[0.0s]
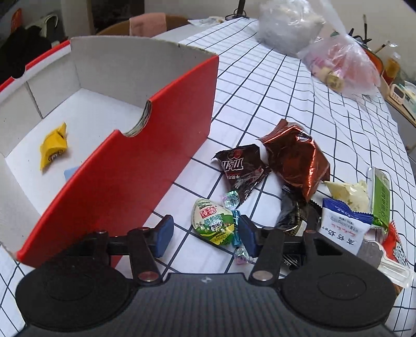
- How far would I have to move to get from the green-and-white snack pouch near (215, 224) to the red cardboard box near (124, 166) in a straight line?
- approximately 8.3 centimeters
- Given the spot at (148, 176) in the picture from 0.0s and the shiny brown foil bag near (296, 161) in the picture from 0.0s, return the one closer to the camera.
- the spot at (148, 176) in the picture from 0.0s
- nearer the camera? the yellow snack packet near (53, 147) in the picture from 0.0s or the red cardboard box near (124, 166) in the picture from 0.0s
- the red cardboard box
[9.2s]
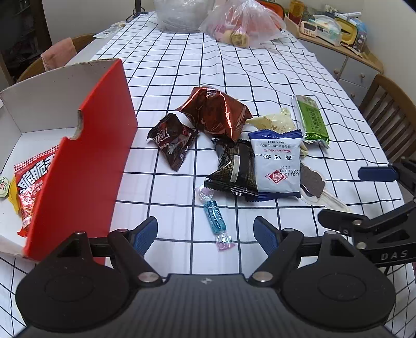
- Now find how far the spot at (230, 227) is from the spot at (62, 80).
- approximately 28.6 centimeters
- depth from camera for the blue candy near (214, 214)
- approximately 19.2 centimeters
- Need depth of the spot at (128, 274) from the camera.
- approximately 6.2 centimeters
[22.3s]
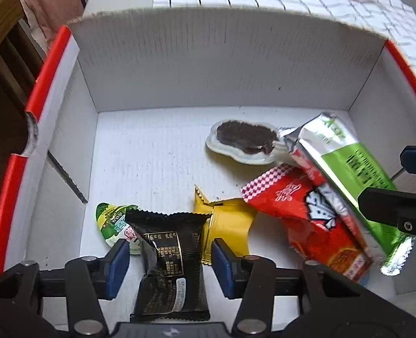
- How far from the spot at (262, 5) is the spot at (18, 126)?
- approximately 125.5 centimeters
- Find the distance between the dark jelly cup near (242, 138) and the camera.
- approximately 22.7 centimeters
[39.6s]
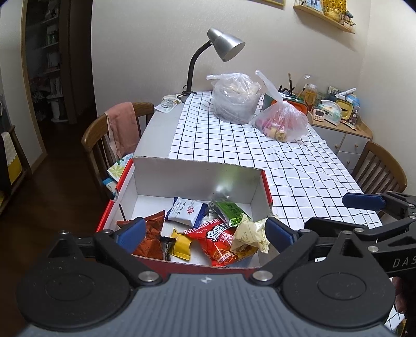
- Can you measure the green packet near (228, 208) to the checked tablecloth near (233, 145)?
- approximately 33.6 centimeters
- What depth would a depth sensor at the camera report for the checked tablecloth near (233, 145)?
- approximately 67.8 centimeters
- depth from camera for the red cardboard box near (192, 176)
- approximately 41.7 centimeters
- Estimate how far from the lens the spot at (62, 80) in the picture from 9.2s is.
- approximately 18.8 centimeters
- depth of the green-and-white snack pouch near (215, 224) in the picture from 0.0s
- approximately 15.2 centimeters
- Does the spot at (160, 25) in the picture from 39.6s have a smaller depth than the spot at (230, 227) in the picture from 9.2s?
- no
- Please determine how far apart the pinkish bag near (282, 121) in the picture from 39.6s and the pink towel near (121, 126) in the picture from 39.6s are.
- approximately 69.2 centimeters
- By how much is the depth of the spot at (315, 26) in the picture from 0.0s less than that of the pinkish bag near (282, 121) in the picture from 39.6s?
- 32.0 centimeters
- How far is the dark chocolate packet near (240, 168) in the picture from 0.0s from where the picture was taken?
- approximately 18.3 centimeters
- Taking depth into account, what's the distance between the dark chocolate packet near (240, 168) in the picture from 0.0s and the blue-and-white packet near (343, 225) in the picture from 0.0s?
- approximately 12.0 centimeters
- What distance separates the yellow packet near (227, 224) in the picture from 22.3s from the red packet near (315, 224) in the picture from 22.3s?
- approximately 6.0 centimeters
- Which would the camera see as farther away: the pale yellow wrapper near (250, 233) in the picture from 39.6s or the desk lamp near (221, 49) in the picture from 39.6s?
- the desk lamp
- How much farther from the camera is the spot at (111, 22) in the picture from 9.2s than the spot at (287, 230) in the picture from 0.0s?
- 55.1 centimeters
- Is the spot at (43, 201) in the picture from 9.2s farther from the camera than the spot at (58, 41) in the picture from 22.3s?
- no
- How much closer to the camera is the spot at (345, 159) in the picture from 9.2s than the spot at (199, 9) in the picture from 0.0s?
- 50.1 centimeters
